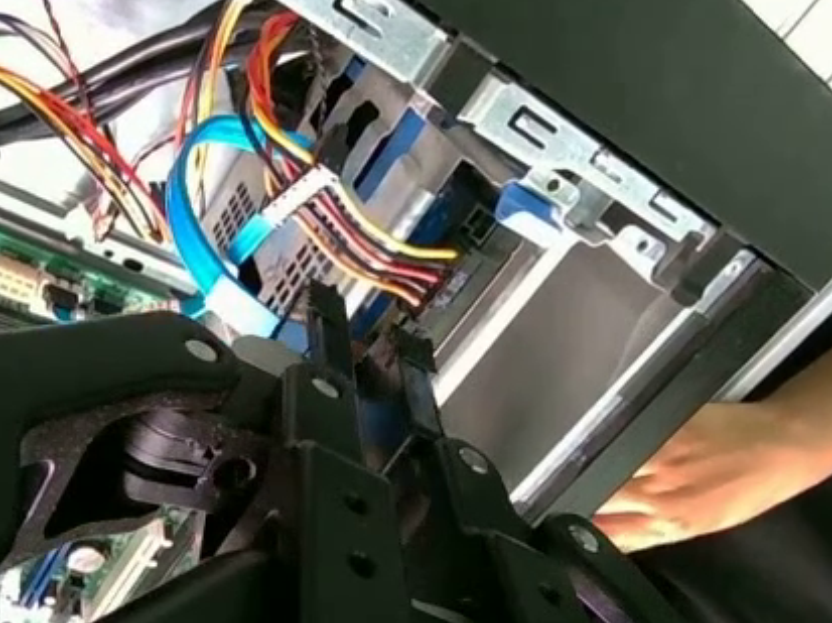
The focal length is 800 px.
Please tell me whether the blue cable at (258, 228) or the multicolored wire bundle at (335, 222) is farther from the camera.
the blue cable
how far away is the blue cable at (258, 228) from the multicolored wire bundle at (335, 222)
9.2 cm
